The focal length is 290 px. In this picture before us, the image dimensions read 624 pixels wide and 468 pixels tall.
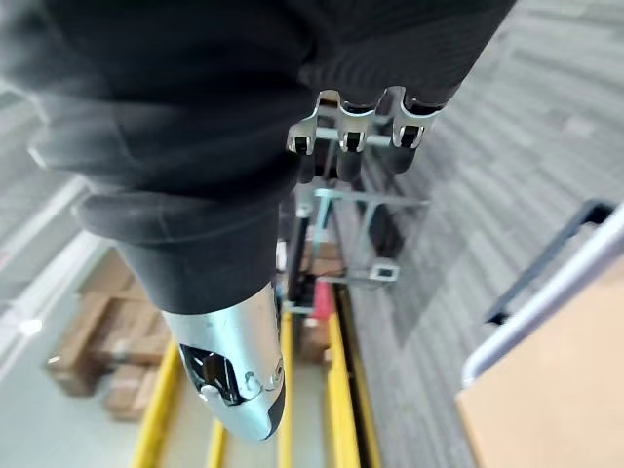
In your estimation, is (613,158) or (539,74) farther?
(539,74)

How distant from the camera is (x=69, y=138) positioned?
0.04 metres

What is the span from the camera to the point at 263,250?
0.208 ft

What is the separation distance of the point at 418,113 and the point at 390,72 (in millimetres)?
67

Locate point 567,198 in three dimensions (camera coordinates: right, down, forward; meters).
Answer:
(0.706, -0.125, 0.784)

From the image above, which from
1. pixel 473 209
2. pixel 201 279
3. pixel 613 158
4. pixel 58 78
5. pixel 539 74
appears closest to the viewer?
pixel 58 78

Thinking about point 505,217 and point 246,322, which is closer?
point 246,322

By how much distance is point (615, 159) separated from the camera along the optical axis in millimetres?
677

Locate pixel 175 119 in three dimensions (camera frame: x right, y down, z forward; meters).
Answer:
(-0.017, -0.016, 0.039)

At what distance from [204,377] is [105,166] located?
0.06 meters

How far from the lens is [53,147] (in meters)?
0.04

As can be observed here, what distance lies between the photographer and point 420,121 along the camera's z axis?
0.400ft

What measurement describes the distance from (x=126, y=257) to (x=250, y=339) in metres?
0.04

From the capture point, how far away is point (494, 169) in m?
1.04

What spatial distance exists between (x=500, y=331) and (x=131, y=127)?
1.295 ft

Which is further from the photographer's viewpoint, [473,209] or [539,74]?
[473,209]

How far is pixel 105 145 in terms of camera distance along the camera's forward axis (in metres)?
0.04

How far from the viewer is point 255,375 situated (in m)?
0.09

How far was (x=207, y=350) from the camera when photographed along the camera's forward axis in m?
0.08

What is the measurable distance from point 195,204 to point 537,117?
1.17 metres

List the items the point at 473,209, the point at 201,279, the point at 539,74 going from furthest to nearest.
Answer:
the point at 473,209 > the point at 539,74 > the point at 201,279

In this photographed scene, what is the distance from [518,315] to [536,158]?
0.82 m

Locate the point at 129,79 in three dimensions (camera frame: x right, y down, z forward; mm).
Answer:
(-21, -20, 35)
